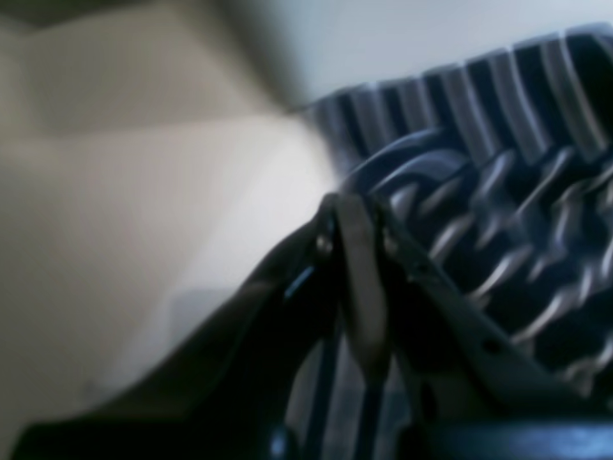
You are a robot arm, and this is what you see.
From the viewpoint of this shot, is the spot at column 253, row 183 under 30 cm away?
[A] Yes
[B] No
A

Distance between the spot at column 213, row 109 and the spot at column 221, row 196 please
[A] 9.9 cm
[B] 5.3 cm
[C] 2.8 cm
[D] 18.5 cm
B

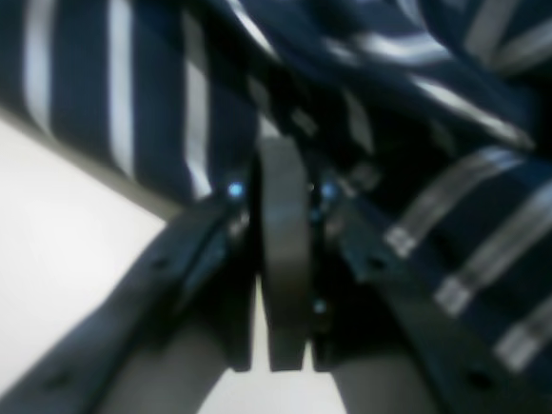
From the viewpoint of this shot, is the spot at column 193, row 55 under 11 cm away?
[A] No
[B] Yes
A

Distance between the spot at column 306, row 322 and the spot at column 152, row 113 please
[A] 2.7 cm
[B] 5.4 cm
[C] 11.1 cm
C

